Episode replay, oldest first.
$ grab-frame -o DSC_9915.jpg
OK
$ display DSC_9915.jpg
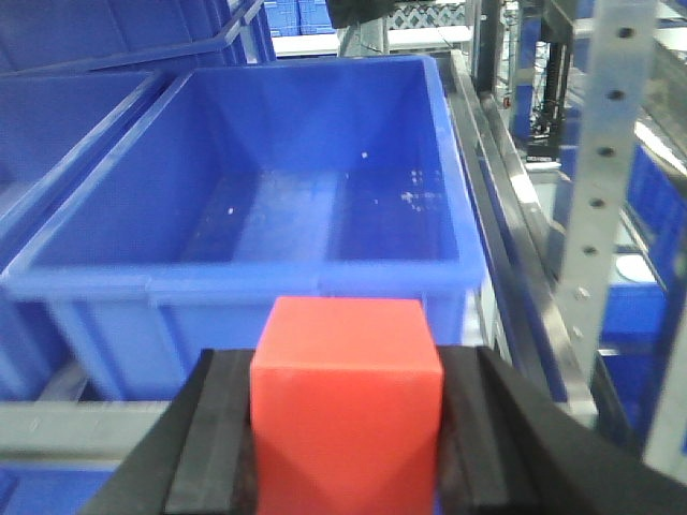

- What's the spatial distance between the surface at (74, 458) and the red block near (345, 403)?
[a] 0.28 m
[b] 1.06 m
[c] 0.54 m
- c
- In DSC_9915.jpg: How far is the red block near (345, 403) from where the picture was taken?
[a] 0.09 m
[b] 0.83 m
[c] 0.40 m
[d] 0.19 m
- a
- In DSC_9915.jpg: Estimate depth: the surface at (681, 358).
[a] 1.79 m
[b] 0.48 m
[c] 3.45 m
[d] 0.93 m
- b
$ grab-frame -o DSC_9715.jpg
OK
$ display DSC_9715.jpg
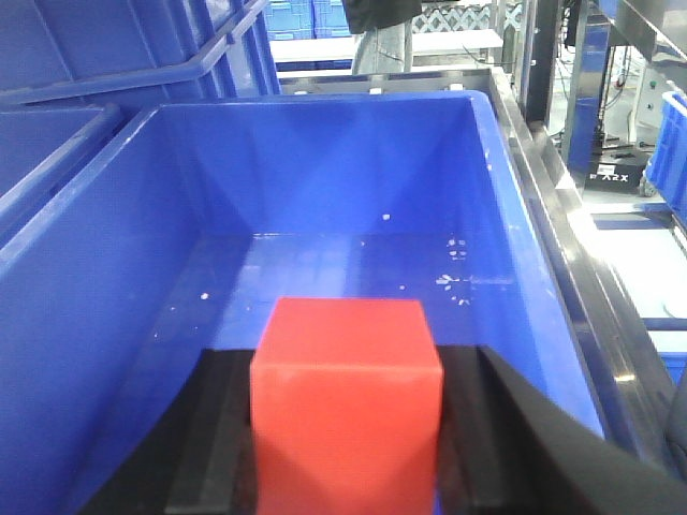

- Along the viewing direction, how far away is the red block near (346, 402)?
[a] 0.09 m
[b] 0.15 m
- a
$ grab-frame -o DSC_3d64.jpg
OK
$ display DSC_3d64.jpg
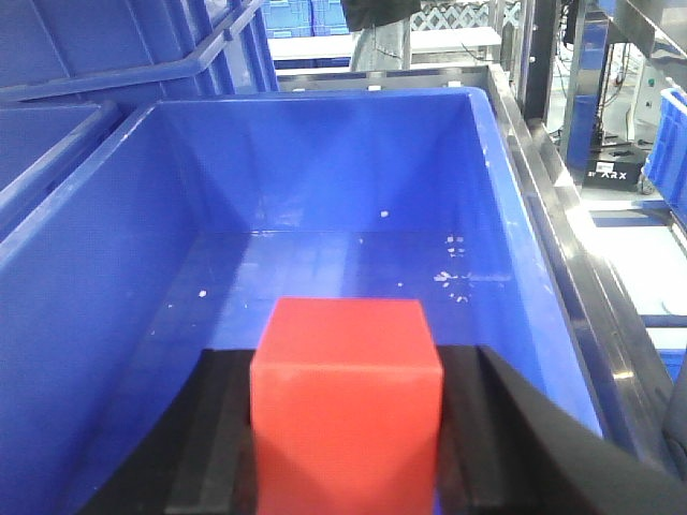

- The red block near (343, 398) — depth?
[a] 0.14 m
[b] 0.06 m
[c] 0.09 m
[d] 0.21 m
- c
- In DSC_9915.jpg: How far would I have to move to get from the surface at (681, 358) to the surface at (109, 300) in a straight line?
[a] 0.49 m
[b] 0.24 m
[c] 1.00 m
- a
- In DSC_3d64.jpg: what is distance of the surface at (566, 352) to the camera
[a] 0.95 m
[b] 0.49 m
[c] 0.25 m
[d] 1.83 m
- c
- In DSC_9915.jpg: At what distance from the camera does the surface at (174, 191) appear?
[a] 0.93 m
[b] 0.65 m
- b
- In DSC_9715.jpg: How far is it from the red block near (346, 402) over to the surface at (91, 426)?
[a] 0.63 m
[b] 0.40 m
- b
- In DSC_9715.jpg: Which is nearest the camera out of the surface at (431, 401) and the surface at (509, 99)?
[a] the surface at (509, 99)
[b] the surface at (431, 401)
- b
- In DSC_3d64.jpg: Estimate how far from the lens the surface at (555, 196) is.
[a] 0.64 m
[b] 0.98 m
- a
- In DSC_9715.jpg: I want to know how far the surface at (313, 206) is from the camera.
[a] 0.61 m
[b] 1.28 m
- a
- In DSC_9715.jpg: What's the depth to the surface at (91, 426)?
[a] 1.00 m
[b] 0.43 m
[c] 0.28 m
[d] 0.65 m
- b
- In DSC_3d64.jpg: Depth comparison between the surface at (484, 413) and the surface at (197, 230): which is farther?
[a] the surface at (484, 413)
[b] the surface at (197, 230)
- b
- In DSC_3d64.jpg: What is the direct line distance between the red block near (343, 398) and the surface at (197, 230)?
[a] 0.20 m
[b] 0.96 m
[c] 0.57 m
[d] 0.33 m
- c
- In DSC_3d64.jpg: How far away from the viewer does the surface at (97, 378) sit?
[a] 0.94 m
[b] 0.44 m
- b
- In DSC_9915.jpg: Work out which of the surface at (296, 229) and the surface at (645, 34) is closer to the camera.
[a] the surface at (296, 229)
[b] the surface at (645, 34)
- b
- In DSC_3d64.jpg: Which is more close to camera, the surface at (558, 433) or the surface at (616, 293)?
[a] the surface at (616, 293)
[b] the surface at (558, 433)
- b
